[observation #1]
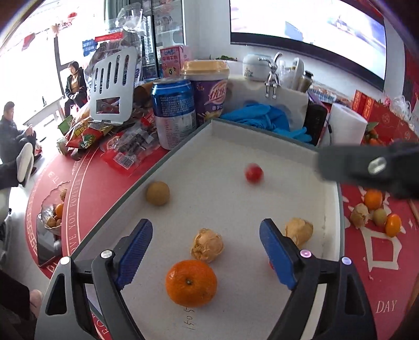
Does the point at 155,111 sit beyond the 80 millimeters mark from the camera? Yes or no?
Yes
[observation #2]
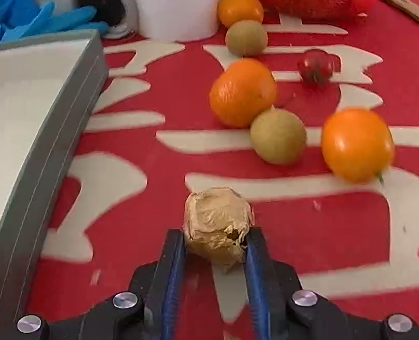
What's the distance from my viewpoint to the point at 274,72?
197 millimeters
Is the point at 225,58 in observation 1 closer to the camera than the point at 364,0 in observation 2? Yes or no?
No
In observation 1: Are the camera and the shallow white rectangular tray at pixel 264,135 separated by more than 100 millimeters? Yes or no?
Yes
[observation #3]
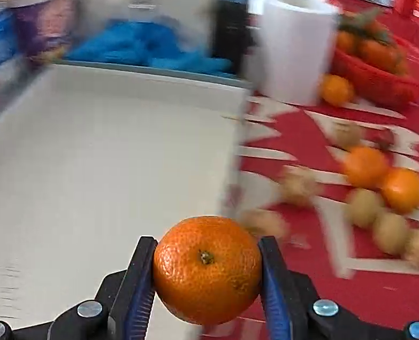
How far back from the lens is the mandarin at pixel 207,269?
95 millimeters
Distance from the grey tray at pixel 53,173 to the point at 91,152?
36 millimeters
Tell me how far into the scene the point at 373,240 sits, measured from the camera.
209 millimeters
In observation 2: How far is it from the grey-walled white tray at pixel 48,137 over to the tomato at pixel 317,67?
151 millimeters
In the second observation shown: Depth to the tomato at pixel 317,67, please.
174 millimeters
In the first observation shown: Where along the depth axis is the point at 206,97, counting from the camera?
228 millimeters
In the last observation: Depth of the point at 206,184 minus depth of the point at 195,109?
-62 millimeters
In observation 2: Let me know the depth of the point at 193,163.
157 millimeters
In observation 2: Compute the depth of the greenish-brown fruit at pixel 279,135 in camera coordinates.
140 millimeters
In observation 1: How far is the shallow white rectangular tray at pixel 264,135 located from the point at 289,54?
1781 millimeters
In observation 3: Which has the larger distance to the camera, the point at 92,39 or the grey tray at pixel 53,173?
The point at 92,39
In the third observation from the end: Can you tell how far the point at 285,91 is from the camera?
216 millimeters
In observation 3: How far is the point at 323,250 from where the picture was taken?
203 millimeters
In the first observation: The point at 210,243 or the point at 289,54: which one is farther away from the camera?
The point at 289,54
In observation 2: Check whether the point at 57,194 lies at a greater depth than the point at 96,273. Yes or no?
Yes
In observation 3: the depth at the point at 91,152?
255 millimeters
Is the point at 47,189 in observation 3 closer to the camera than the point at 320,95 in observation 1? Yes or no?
Yes
